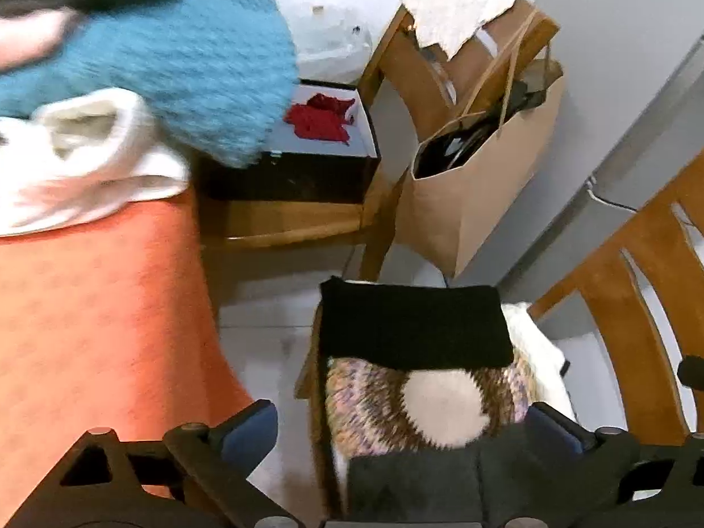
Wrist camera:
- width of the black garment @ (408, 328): 13.9 centimeters
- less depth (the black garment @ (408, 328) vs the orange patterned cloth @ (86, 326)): the orange patterned cloth
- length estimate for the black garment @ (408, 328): 32.4 centimeters
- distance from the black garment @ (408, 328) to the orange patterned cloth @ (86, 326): 52.7 centimeters
